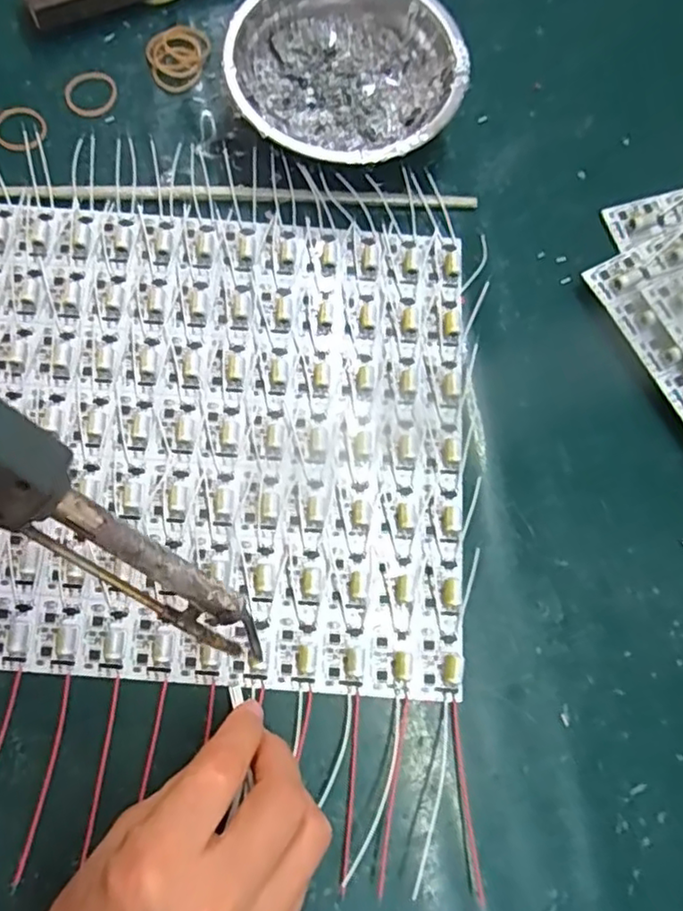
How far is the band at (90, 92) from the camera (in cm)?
36.3
